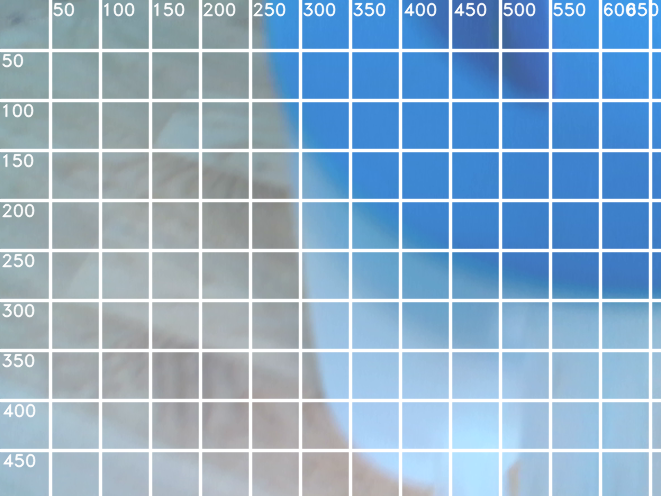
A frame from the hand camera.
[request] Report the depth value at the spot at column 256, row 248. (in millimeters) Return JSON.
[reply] {"estimate_mm": 448}
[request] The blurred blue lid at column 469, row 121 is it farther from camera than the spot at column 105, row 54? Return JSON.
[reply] {"estimate": false}
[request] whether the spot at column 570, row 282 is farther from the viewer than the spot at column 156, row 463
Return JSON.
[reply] {"estimate": false}
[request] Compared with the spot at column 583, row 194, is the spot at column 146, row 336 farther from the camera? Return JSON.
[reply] {"estimate": true}
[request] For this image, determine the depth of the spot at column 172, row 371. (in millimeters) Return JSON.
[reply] {"estimate_mm": 415}
